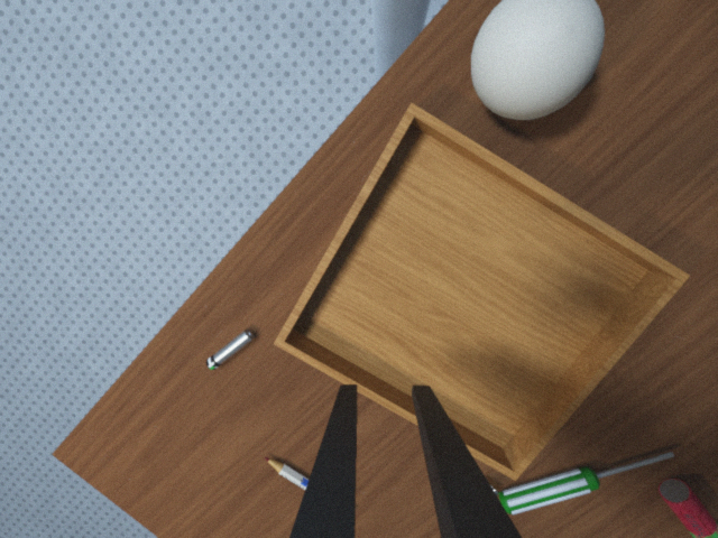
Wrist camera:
Which one is deeper in the image, the screwdriver near [562, 485] or the ball near [536, 55]? Farther: the screwdriver
Given 20 centimeters, is the battery near [230, 349] nearer the camera than that? True or false? False.
Can you tell me whether pixel [18, 391] or the tray near [475, 294] is closer to the camera? The tray near [475, 294] is in front.
Based on this photo, what's the distance between pixel [404, 220] and the tray near [475, 294]? Round it. 8 centimeters
What distance separates pixel [679, 500] from the camera? Round it. Approximately 27 centimeters.
Give an estimate of the distance between the ball near [536, 55] and the screwdriver near [562, 485]. Round it. My estimate is 30 centimeters.
Please report the distance between the lens and pixel [404, 220]. Round it. That's 25 centimeters.
